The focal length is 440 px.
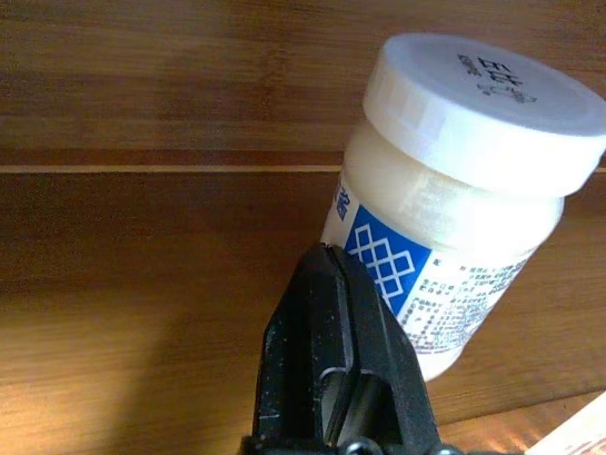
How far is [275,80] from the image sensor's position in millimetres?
217

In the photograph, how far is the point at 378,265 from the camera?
0.340ft

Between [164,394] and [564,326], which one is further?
[564,326]

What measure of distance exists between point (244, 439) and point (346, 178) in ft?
0.22

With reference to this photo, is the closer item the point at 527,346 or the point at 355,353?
the point at 355,353

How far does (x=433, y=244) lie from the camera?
0.343 ft

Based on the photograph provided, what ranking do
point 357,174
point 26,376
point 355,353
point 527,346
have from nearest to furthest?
point 355,353, point 357,174, point 26,376, point 527,346

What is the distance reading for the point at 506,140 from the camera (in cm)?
8.7

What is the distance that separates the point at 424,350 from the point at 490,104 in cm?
6.7

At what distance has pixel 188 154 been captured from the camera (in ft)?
0.77

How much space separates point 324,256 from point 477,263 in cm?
3.9

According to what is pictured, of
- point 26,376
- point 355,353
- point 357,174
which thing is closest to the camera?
point 355,353

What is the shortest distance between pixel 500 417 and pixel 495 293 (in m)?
0.07

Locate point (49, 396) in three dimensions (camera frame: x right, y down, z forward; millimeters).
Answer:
(-79, 53, 134)

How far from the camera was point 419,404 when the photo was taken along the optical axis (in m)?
0.07

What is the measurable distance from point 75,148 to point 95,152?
10 millimetres

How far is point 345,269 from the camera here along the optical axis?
0.09 metres

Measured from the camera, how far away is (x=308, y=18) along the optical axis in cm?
19.7

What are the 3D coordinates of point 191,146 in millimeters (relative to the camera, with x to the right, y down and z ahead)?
(-60, -44, 236)

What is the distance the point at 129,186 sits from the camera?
0.21 metres

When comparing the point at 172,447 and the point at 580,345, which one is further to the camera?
the point at 580,345

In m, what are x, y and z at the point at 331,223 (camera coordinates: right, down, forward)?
(0.008, -0.001, 0.118)

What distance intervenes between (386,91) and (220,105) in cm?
15.1
